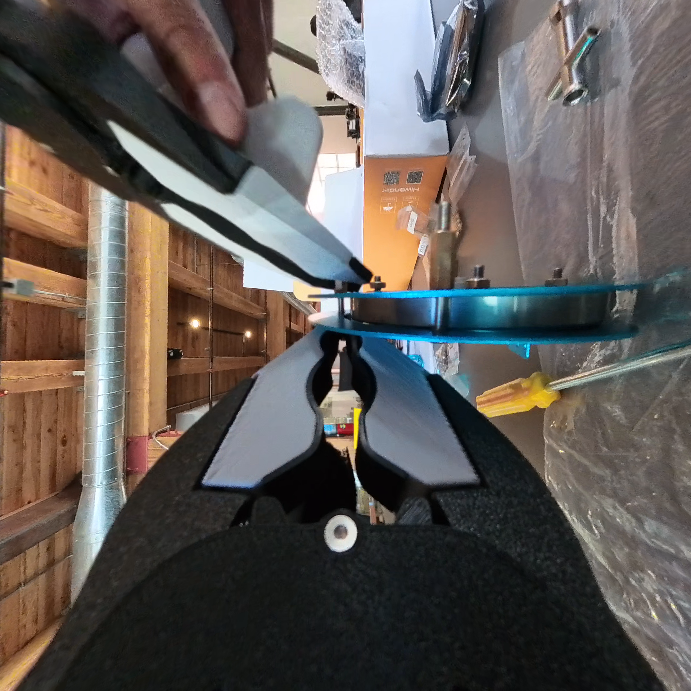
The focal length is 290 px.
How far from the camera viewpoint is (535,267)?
0.160 meters

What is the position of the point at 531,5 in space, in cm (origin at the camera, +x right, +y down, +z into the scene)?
(10.4, -19.0, 16.2)

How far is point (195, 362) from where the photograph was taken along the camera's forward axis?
4.172 m

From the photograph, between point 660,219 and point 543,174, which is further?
point 543,174

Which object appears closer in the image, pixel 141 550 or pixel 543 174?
pixel 141 550

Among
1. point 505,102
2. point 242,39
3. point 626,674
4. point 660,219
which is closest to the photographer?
point 626,674

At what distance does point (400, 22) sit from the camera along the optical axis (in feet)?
1.167

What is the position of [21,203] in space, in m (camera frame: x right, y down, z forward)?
(-2.247, -0.985, 2.012)

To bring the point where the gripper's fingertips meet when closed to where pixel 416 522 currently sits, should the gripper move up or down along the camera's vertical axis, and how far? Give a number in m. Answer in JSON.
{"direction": "down", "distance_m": 0.049}

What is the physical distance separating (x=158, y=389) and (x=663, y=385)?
3.440m

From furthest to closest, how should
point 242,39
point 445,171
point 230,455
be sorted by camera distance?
point 445,171
point 242,39
point 230,455

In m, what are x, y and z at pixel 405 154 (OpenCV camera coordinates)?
(0.060, -0.191, 0.290)

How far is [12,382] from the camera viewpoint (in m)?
1.986

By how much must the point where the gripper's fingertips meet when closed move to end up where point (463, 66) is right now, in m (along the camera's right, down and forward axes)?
(0.092, -0.203, 0.074)

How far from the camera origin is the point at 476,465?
0.221ft

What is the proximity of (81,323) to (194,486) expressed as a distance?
3725 mm

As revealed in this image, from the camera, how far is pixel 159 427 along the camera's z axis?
9.523ft

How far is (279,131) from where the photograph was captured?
0.114 m

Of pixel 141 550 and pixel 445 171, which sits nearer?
pixel 141 550

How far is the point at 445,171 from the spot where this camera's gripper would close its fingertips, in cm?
25.8

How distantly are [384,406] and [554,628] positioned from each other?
5.1 centimetres

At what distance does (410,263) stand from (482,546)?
17.83 inches

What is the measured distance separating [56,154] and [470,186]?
0.266m

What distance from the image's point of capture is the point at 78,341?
2.770 metres

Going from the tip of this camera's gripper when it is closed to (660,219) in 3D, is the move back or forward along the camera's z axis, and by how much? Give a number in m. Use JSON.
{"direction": "back", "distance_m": 0.058}

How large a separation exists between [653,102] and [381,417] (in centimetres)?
13.8

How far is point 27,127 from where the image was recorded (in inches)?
4.37
